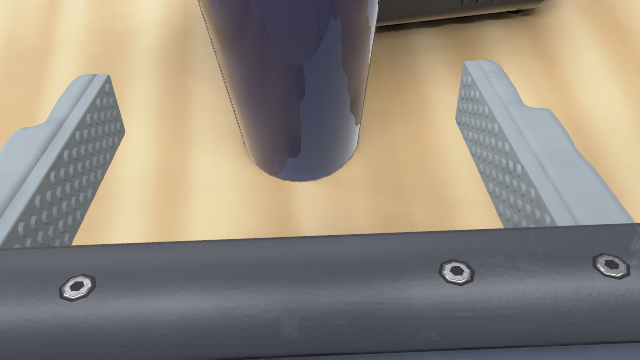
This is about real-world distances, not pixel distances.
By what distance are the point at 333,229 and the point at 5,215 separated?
0.15 m

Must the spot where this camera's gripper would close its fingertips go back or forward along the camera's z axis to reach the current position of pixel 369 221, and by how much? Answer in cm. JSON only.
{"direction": "forward", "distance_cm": 8.3}

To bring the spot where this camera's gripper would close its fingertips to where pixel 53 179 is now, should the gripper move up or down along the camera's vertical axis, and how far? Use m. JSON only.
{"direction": "down", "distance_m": 0.025}

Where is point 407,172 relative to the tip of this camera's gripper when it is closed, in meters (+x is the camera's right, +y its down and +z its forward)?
(0.051, 0.021, 0.095)

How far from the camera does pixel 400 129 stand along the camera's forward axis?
27.0 cm

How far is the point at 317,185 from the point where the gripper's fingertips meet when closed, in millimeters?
97

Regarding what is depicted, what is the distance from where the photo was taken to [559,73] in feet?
0.94

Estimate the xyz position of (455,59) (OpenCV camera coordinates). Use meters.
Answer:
(0.073, -0.065, 0.292)

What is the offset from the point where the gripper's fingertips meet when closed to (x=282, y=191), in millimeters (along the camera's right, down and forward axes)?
(-8, 30, 91)

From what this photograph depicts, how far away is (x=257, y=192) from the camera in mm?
253

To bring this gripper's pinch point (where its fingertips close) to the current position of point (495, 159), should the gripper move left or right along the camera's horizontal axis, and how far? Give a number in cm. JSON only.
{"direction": "right", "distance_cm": 5.1}

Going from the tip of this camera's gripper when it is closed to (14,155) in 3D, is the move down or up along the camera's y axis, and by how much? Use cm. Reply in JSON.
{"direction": "down", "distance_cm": 1.9}

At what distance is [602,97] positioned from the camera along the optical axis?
0.28 m

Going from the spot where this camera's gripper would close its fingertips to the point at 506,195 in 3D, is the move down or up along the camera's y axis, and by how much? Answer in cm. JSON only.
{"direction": "down", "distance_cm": 2.8}

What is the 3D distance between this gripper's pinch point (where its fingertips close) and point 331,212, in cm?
9.5

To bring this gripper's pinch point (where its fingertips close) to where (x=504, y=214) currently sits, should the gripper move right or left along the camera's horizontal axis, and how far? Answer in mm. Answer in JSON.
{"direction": "right", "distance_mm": 52}

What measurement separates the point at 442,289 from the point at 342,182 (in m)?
0.18

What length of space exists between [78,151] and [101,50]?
7.50 inches

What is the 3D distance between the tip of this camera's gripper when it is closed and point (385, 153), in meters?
0.11

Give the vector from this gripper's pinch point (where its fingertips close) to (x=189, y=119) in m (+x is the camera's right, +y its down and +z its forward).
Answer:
(-0.057, -0.006, 0.113)
